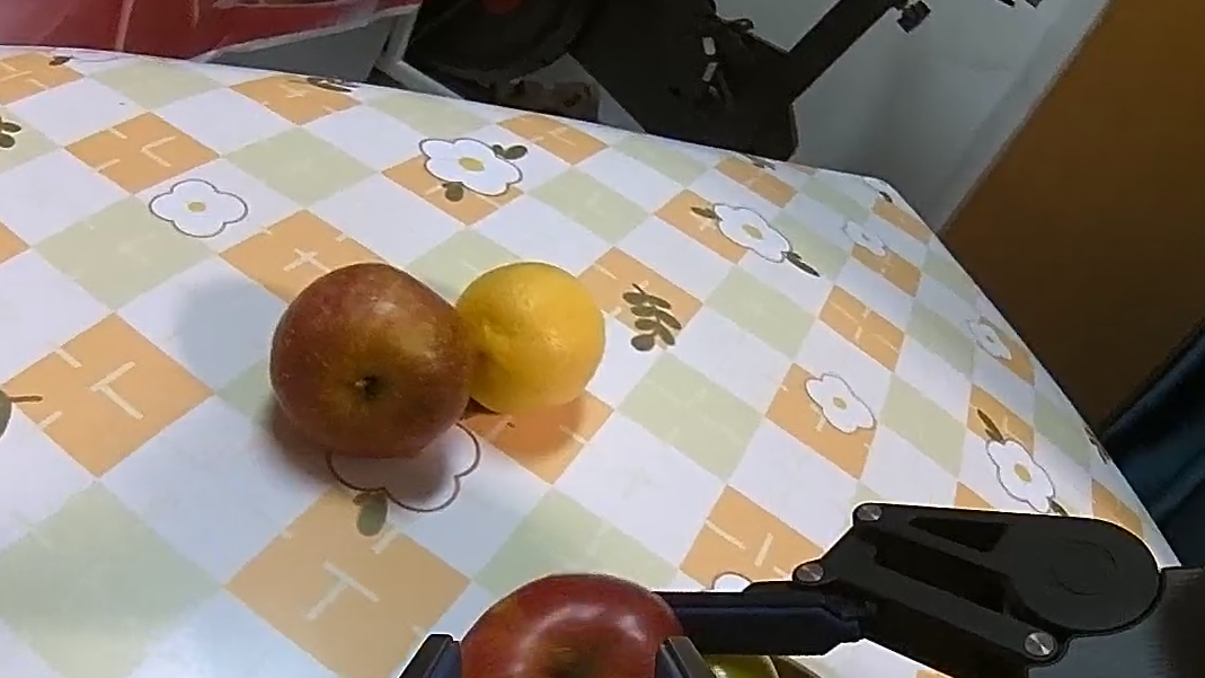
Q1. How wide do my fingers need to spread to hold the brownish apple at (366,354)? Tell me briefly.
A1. My estimate is 2.5 inches.

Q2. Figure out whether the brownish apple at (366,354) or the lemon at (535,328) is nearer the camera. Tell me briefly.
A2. Closer: the brownish apple

